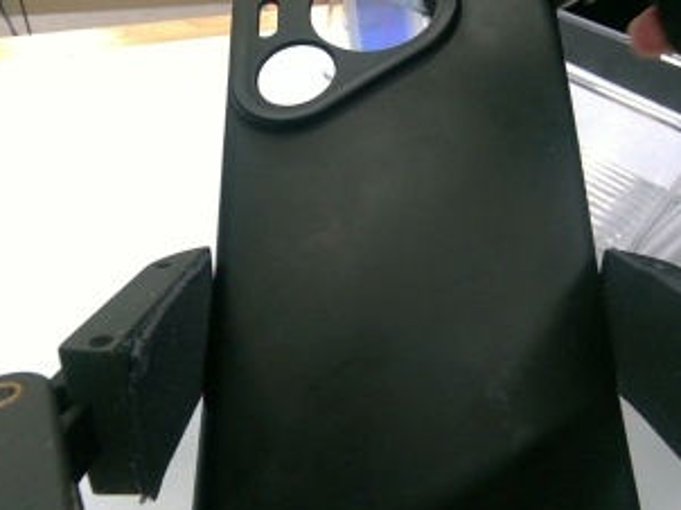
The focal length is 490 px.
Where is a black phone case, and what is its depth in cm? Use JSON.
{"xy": [411, 420], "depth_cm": 7.7}
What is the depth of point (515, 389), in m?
0.078
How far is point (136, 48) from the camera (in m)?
0.363
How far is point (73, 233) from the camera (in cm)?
21.8
